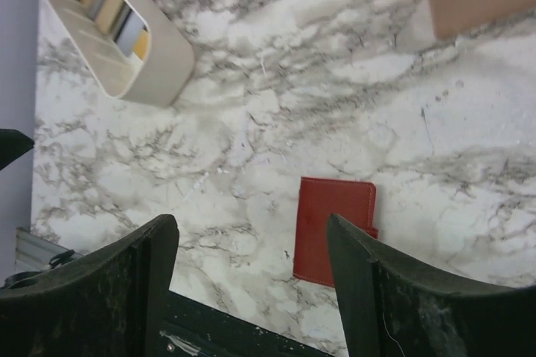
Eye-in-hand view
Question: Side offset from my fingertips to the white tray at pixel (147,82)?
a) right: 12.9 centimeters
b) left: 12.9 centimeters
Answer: b) left: 12.9 centimeters

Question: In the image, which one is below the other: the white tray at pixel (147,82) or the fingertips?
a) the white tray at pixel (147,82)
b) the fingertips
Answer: b) the fingertips

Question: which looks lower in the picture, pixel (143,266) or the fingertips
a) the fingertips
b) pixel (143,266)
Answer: b) pixel (143,266)

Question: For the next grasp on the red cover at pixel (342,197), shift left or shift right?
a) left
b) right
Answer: b) right

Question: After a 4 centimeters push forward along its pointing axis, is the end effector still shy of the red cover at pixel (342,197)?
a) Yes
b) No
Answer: a) Yes

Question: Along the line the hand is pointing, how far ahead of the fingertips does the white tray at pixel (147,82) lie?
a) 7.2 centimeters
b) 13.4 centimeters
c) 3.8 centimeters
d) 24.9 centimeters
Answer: d) 24.9 centimeters

